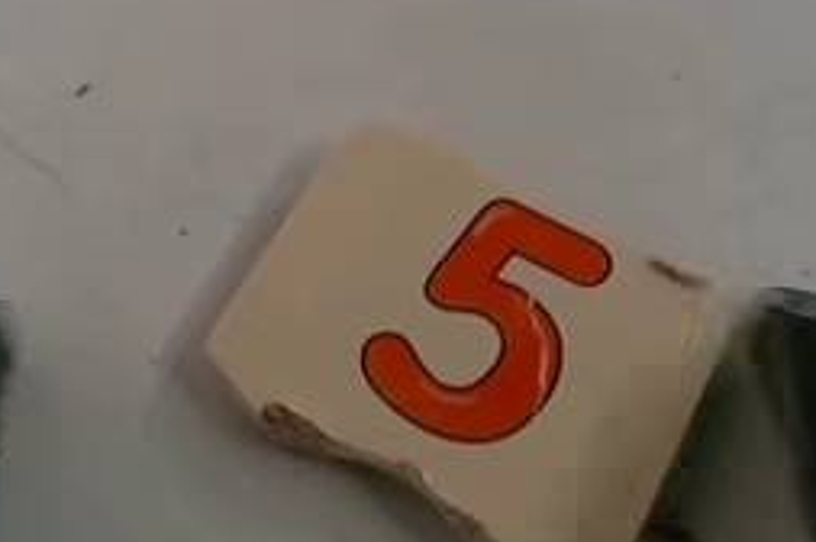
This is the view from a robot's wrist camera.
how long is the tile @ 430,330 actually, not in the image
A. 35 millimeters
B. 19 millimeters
A.

